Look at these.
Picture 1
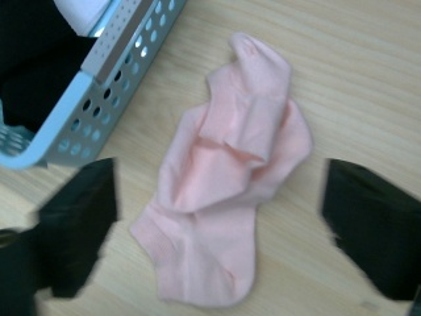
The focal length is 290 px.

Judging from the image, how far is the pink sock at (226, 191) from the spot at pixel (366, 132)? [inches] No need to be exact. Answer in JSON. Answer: {"value_in": 4}
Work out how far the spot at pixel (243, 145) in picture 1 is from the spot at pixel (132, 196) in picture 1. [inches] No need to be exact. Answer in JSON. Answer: {"value_in": 4}
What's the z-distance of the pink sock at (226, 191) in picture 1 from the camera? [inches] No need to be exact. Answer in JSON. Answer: {"value_in": 9}
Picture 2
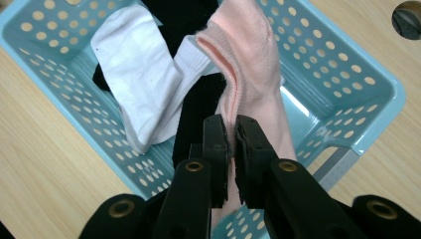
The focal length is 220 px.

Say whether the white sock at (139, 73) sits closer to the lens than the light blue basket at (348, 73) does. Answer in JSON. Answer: {"value": false}
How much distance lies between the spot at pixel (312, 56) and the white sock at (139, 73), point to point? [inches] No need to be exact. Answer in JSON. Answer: {"value_in": 7}
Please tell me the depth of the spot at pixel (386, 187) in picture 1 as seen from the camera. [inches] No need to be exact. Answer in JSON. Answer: {"value_in": 3}
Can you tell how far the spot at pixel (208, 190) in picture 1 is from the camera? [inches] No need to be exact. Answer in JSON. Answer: {"value_in": 9}
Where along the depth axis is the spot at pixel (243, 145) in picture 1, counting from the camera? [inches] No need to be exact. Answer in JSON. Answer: {"value_in": 9}
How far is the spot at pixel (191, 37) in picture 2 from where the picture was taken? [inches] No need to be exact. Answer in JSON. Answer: {"value_in": 9}
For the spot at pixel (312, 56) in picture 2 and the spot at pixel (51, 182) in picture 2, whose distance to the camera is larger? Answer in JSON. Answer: {"value": "spot at pixel (51, 182) in picture 2"}
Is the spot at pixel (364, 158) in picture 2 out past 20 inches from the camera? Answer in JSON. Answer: {"value": false}
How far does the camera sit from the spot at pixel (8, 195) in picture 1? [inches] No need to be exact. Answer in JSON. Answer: {"value_in": 9}
